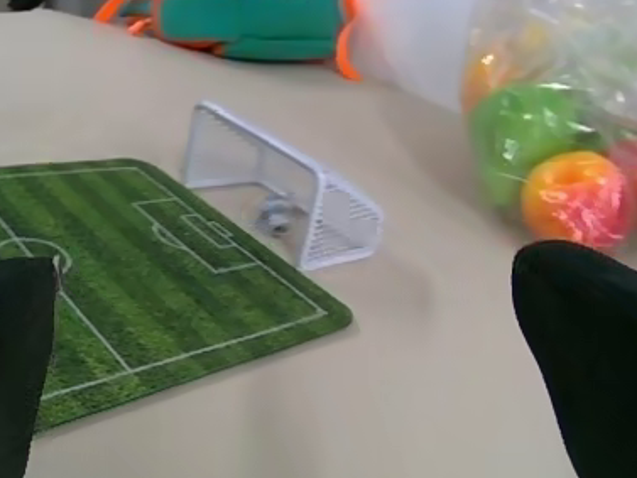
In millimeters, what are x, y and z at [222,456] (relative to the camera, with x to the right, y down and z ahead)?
(-30, 69, 207)

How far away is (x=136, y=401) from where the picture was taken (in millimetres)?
222

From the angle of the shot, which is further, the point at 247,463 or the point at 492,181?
the point at 492,181

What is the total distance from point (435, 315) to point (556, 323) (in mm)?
238

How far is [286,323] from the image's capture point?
288mm

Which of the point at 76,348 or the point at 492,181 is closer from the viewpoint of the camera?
the point at 76,348

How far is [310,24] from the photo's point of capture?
2.711 ft

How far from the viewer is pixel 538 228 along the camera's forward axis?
44.1 cm

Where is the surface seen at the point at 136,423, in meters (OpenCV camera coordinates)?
(-0.059, 0.060, 0.212)

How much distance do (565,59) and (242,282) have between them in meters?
0.28

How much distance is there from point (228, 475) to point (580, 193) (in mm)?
302

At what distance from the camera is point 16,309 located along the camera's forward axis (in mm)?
82

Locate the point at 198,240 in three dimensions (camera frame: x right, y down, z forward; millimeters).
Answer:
(-62, 1, 339)

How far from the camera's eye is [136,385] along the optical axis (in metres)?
0.23

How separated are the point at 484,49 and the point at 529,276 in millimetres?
461

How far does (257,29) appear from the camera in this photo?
764mm

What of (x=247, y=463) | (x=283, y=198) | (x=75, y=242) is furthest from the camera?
(x=283, y=198)

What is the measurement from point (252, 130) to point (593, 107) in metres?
0.24

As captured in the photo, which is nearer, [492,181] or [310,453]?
[310,453]

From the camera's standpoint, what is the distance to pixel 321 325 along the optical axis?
0.961ft

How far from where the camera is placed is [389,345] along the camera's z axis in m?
0.29

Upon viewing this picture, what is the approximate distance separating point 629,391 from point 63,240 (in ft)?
0.91

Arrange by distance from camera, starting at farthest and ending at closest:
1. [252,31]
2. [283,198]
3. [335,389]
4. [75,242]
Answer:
[252,31]
[283,198]
[75,242]
[335,389]
